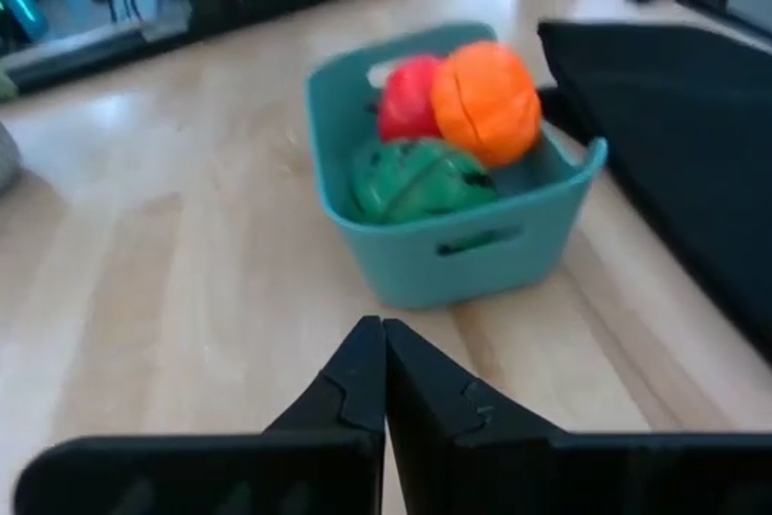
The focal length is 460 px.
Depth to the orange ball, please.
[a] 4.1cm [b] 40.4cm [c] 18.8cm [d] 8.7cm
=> c
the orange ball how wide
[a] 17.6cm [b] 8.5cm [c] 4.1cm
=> c
